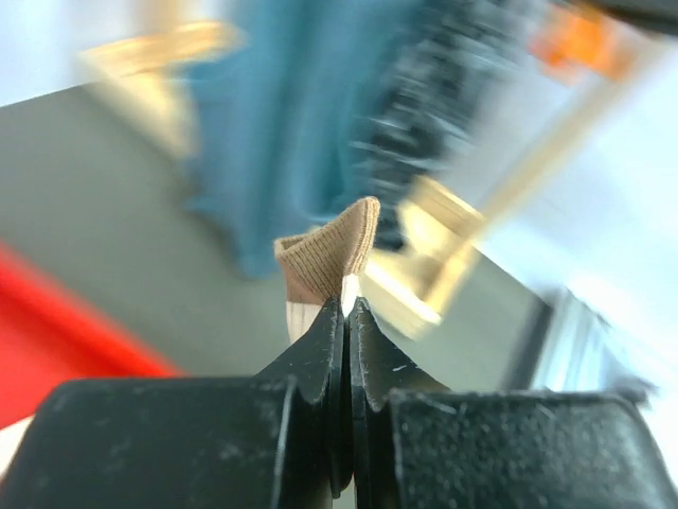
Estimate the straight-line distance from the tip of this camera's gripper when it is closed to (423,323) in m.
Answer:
0.368

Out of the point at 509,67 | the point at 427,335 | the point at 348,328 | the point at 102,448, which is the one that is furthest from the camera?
the point at 427,335

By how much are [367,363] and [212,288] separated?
413 mm

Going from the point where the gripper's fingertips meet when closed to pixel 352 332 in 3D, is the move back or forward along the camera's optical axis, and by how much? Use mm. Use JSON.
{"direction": "back", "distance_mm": 40}

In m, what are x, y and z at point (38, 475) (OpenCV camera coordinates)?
(-0.023, 0.016, 0.030)

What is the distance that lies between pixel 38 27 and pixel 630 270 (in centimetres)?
85.5

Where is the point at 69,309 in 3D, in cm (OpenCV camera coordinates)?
(-22.6, 4.4, 33.6)

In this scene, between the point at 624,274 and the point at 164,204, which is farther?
the point at 624,274

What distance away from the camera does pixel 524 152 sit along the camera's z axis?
59.8 cm

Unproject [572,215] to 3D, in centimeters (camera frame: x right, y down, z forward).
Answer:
(34.2, -5.9, 61.5)

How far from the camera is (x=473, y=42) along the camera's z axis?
454 mm

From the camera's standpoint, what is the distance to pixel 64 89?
56.1 centimetres

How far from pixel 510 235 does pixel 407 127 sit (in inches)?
11.69

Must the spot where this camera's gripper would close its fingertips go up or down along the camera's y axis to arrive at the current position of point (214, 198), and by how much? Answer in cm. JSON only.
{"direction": "up", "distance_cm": 7.6}

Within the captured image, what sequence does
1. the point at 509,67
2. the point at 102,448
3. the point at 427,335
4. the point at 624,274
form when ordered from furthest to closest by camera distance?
the point at 624,274 → the point at 427,335 → the point at 509,67 → the point at 102,448

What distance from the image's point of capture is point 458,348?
0.546 metres

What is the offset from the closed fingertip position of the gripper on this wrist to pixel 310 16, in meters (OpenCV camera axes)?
(-0.021, -0.163, 0.098)

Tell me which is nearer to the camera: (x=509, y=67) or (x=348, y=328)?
(x=348, y=328)

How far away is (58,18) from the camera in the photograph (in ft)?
1.629

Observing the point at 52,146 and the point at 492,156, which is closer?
the point at 52,146

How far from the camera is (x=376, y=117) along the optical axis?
1.678 feet

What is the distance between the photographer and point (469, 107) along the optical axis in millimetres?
487

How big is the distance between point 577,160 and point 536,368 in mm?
295

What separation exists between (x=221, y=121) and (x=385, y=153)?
0.256 m

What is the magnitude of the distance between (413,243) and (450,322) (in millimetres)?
129

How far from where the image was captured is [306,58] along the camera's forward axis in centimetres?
26.6

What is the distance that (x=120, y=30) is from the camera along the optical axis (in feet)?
1.874
